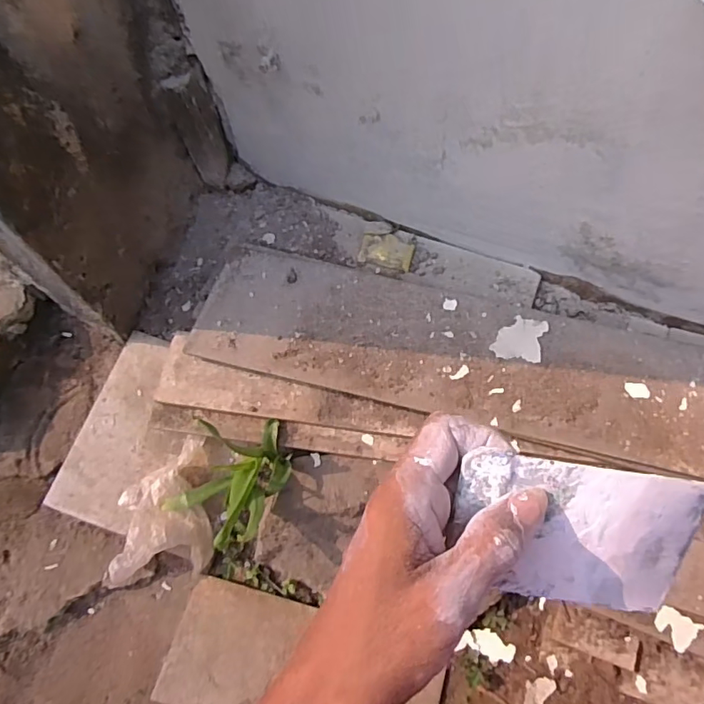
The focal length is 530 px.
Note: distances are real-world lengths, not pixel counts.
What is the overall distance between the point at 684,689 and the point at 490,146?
23.65 inches

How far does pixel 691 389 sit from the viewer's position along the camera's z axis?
1.763 ft

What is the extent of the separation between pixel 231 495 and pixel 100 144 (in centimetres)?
38.0

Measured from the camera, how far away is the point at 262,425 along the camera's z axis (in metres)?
0.610

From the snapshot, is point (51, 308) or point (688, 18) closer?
point (688, 18)

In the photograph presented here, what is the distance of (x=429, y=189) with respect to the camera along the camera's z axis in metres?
0.609

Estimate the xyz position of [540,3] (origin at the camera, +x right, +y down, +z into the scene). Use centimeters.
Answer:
(14.4, -26.5, 39.6)

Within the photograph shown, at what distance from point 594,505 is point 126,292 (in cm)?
61.2

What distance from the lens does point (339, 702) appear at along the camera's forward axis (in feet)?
0.612

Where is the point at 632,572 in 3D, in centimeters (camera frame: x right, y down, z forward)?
(12.9, 10.2, 22.9)

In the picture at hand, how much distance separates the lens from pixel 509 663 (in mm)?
562

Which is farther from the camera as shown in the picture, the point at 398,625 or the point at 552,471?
the point at 552,471

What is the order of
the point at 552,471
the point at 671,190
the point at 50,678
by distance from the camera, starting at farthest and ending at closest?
the point at 50,678
the point at 671,190
the point at 552,471

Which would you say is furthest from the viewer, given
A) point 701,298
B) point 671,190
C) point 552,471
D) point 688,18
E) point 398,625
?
point 701,298

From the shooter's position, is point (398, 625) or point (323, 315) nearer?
point (398, 625)

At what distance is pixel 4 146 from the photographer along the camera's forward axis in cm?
47.4

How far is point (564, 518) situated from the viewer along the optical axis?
0.729ft

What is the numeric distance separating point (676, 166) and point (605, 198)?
74mm

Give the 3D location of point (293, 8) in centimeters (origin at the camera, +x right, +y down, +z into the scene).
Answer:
(-5.0, -30.9, 49.1)

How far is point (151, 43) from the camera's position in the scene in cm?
56.9

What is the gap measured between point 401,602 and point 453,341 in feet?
1.388

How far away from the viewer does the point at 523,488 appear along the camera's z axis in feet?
0.713

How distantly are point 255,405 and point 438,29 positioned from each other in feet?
1.355
